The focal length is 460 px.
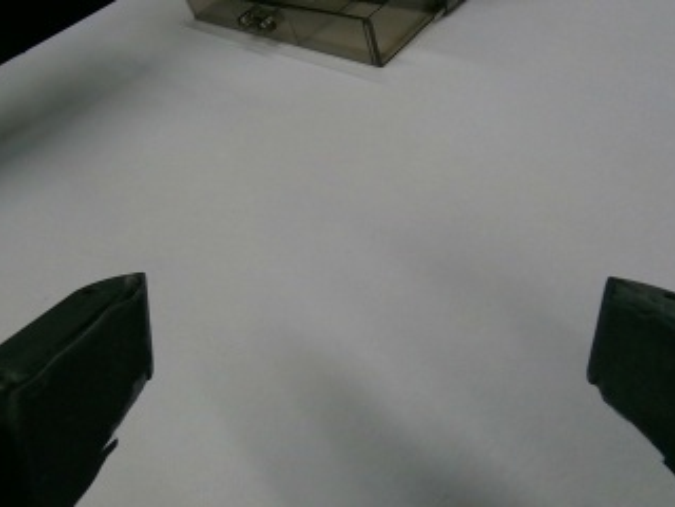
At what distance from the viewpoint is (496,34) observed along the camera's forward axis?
0.270 meters

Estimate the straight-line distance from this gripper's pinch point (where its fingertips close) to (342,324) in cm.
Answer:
7.2

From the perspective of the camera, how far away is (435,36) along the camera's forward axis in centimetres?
28.5

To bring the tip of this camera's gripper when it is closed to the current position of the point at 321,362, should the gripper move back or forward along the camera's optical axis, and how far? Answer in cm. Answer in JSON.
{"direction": "forward", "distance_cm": 6.2}

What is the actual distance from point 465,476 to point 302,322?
81mm

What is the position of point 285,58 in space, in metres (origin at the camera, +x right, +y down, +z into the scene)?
(-0.036, -0.136, 0.317)

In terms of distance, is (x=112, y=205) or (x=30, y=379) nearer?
(x=30, y=379)

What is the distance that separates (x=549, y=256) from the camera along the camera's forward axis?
0.176 metres

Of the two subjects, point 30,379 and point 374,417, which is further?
point 374,417

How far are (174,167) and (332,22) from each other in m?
0.132

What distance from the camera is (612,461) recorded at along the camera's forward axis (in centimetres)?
13.3

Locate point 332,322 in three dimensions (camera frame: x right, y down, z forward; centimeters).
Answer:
(-0.2, 2.7, 18.3)

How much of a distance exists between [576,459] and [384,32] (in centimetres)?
24.1

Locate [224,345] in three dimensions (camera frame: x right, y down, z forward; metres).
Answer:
(-0.047, 0.038, 0.190)

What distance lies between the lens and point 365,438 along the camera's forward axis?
0.503ft

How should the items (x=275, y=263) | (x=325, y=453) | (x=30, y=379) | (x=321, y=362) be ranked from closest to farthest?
(x=30, y=379) < (x=325, y=453) < (x=321, y=362) < (x=275, y=263)

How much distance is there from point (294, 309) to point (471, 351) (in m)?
0.072

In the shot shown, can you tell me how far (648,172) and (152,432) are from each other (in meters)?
0.222

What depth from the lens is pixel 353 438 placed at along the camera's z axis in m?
0.154

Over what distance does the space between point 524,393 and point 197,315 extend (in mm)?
135

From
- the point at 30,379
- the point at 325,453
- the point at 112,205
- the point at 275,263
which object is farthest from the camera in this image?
the point at 112,205

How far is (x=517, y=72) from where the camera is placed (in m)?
0.245

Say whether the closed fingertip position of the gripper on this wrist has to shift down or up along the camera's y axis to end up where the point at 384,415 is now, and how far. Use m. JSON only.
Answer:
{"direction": "down", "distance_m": 0.047}

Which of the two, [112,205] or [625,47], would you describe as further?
[112,205]

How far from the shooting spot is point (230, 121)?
0.943 feet

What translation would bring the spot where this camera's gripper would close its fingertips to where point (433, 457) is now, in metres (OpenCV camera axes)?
(0.025, 0.056, 0.032)

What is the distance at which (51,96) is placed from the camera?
1.263 ft
